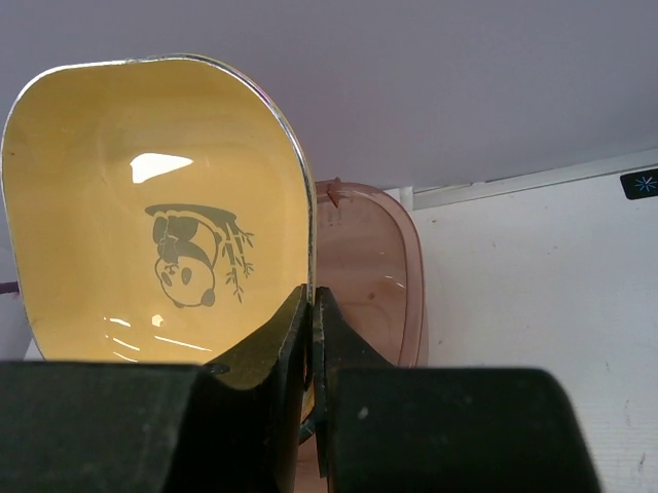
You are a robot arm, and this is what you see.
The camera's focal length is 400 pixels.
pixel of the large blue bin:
No large blue bin visible
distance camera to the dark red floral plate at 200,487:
No dark red floral plate in this image
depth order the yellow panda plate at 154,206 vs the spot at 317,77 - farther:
The spot at 317,77
